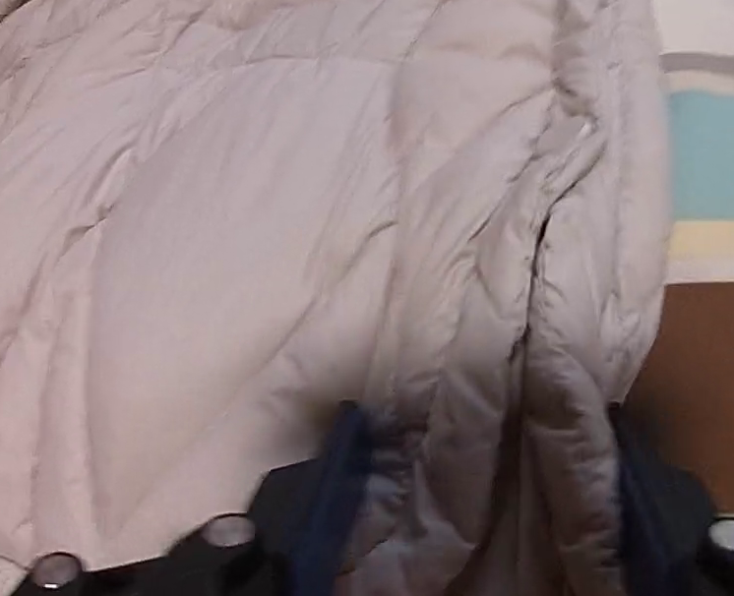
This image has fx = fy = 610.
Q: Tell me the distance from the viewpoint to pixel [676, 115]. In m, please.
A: 0.137
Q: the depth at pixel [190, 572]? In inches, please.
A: 2.8
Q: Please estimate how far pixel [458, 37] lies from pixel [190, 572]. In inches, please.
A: 5.4
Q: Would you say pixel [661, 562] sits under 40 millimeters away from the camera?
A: no
